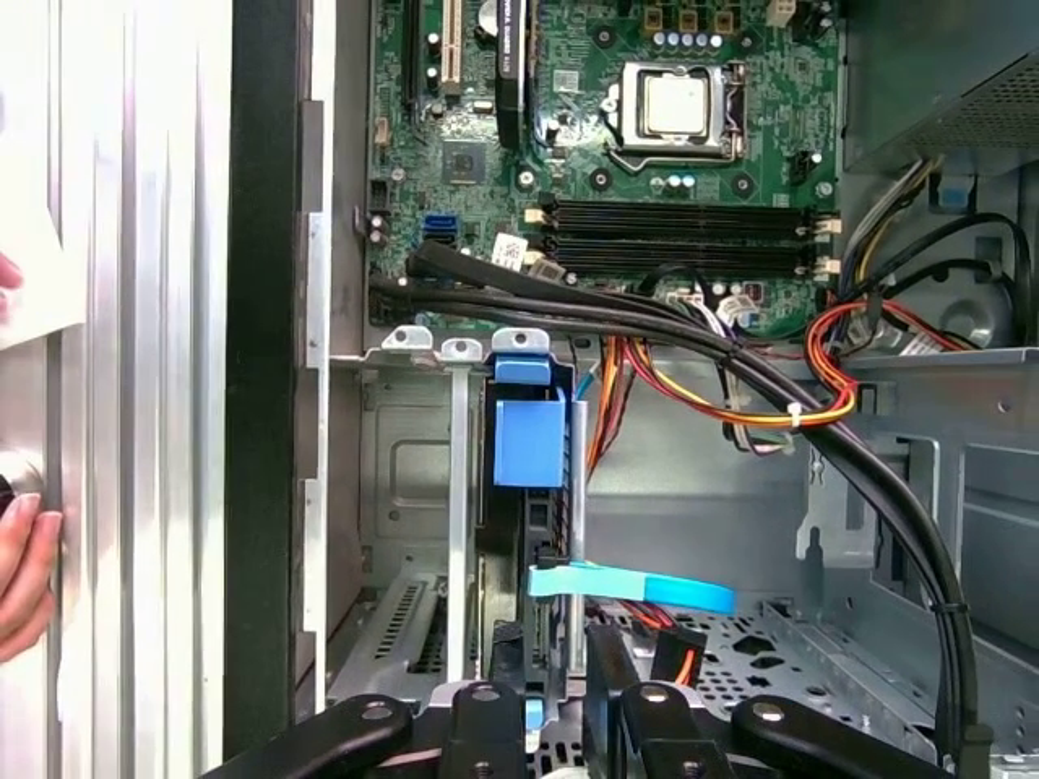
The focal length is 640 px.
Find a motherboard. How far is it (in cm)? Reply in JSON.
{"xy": [572, 142], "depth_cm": 33.6}
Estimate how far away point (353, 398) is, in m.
0.324
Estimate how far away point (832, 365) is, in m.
0.301
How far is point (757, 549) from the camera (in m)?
0.359
